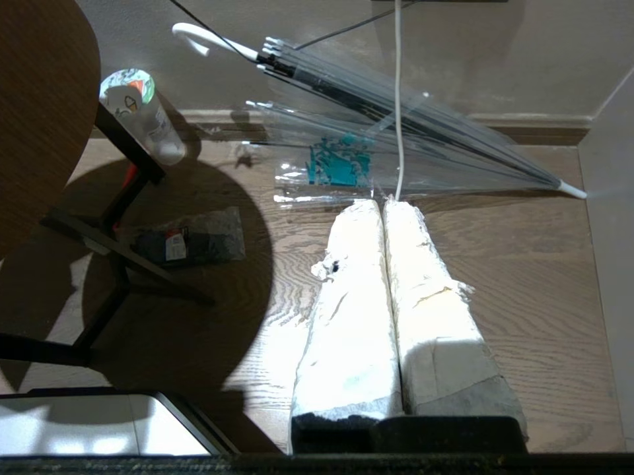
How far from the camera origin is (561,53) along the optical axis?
1.984 feet

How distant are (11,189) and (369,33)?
484 mm

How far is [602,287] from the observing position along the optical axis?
69.5 centimetres

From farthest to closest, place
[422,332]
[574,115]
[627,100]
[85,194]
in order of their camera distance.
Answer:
[85,194]
[574,115]
[627,100]
[422,332]

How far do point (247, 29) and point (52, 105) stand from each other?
36.6 centimetres

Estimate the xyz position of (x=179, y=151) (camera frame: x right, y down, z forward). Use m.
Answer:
(-0.274, -0.173, 0.868)

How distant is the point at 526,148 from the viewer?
31.60 inches

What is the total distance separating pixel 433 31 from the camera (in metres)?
0.589

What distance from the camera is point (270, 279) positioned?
2.536 feet

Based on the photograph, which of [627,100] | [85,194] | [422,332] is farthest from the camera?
[85,194]

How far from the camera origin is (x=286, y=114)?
653mm

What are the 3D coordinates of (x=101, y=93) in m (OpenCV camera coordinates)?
(-0.352, -0.236, 0.715)

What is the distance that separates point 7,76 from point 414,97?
1.656 ft

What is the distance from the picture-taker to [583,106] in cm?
71.2

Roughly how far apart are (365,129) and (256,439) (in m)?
0.525

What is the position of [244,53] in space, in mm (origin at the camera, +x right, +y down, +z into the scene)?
(-102, -260, 606)

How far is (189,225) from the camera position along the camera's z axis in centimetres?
81.8

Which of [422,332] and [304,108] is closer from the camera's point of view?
[422,332]

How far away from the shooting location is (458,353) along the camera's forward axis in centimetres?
7.0

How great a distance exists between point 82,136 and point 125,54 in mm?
406

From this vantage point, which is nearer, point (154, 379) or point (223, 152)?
point (154, 379)

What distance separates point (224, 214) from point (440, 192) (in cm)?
40.4

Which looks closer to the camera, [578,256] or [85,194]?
[578,256]
